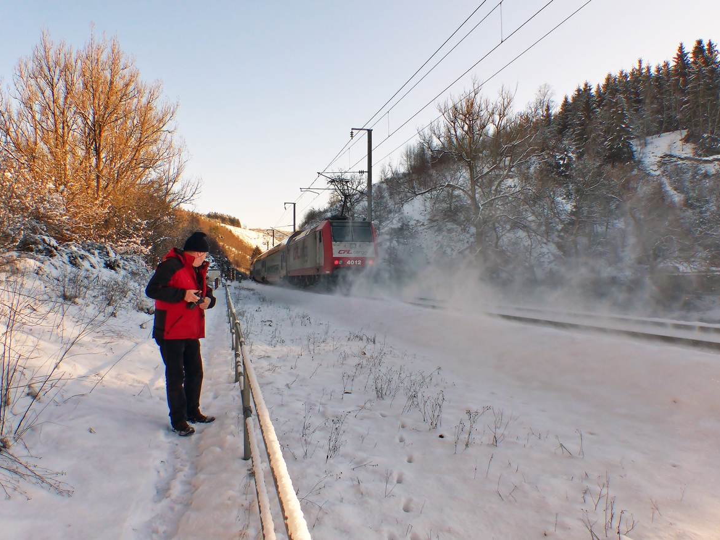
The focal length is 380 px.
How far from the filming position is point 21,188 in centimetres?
703

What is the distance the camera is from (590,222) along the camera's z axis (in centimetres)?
2233

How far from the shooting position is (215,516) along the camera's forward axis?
8.24 feet

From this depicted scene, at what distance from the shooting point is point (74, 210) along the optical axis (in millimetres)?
9416

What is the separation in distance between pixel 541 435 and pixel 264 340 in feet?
20.1

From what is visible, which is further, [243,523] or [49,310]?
[49,310]

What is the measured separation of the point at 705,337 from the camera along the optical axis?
6.57 meters

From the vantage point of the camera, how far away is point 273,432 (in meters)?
1.77

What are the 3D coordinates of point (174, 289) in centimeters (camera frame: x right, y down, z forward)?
(-161, 17, 333)

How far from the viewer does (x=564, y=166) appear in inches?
1197

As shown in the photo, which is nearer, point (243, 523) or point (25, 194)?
point (243, 523)

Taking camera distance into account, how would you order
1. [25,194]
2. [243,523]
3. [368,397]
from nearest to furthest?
[243,523], [368,397], [25,194]

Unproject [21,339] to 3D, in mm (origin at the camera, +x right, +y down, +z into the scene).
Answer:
(-3649, 747, 4145)

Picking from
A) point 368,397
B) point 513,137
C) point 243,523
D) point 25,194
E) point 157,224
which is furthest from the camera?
point 513,137

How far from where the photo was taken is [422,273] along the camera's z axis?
2707cm

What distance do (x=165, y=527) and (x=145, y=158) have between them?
1554 centimetres

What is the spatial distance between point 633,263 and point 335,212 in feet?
110

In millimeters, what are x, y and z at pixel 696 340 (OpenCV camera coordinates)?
(4970, 1050, 5694)

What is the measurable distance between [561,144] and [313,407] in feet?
127

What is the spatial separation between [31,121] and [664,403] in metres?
16.2

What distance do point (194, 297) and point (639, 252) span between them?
71.6 feet

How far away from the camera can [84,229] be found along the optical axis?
9970 mm
